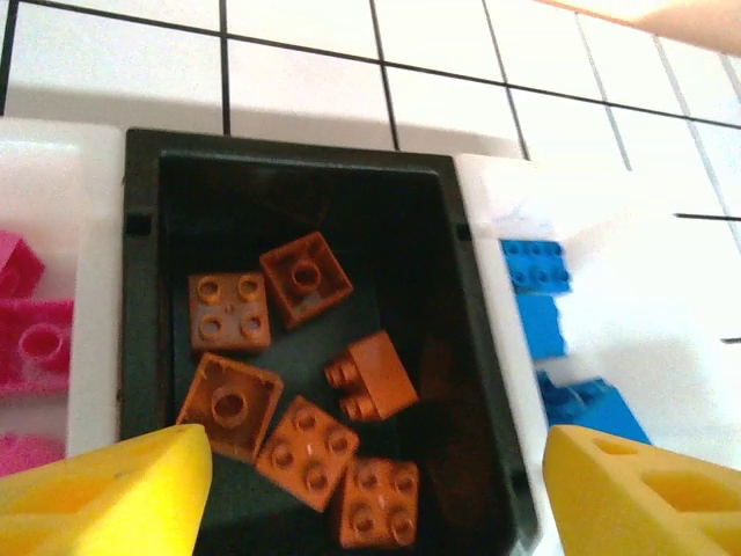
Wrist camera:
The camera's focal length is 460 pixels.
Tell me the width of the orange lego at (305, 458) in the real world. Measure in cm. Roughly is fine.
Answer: Approximately 3 centimeters.
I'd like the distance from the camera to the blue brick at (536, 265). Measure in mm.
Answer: It's 256 millimeters away.
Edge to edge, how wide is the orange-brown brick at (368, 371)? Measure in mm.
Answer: Around 27 millimeters, I'd say.
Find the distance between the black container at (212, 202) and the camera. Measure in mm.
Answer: Maybe 172 millimeters.
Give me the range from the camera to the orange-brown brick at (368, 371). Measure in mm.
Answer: The depth is 191 millimeters.
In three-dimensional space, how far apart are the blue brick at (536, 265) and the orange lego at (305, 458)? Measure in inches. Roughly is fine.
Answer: They're about 6 inches apart.
